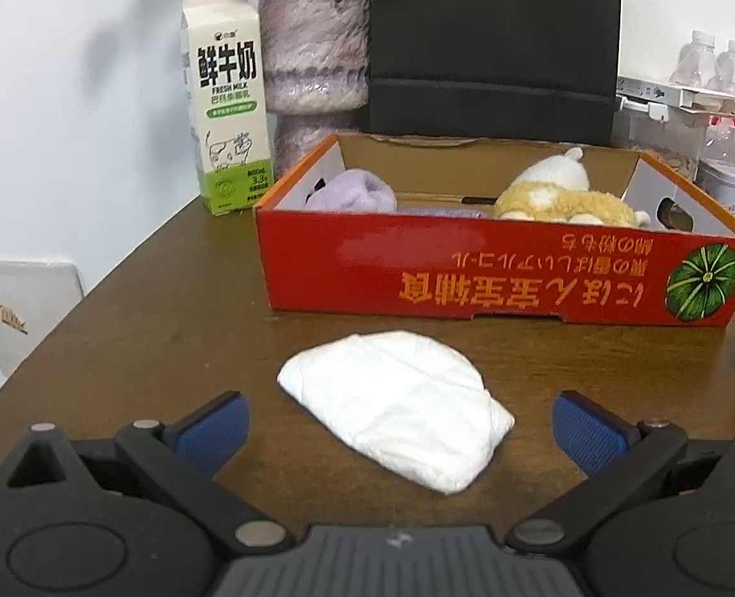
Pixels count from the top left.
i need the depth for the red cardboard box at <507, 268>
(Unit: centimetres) Around 26.8 cm
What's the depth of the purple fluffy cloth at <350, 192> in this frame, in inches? Around 12.5 in
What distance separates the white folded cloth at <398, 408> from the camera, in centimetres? Around 21.5 cm
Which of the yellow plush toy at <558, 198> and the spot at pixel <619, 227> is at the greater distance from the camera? The yellow plush toy at <558, 198>
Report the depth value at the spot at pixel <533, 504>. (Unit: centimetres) Around 17.5 cm
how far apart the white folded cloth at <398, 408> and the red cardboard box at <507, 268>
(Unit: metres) Around 0.109 m
